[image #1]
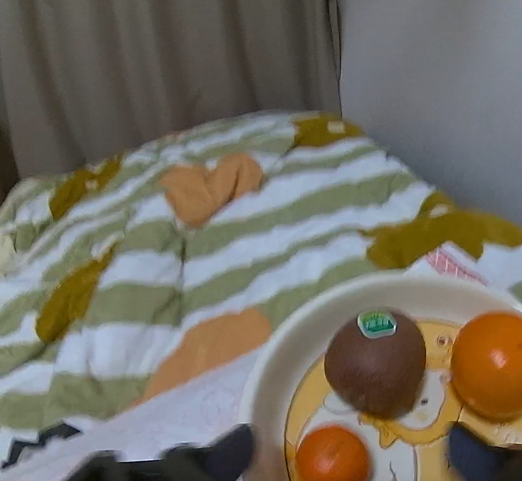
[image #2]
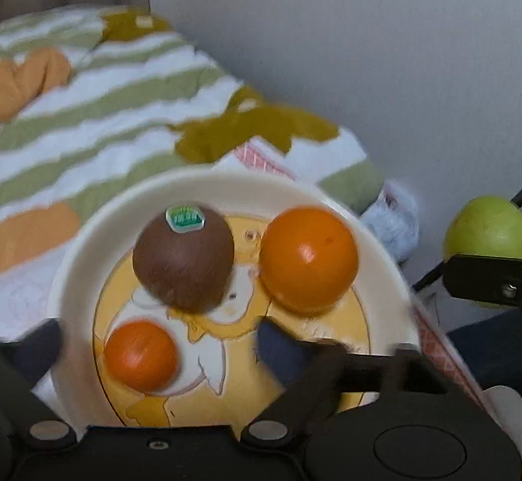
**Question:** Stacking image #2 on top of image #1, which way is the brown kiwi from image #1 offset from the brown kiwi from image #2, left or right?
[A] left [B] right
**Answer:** [B] right

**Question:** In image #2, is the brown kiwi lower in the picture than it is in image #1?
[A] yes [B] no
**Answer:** [B] no

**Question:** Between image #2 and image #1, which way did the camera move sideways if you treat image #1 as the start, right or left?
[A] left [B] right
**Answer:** [B] right

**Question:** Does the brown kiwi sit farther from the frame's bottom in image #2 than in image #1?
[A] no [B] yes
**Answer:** [B] yes

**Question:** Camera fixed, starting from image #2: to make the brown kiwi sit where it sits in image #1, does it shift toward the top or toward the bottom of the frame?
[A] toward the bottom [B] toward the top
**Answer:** [A] toward the bottom

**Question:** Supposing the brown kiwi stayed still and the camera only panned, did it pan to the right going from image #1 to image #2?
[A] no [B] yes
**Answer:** [B] yes

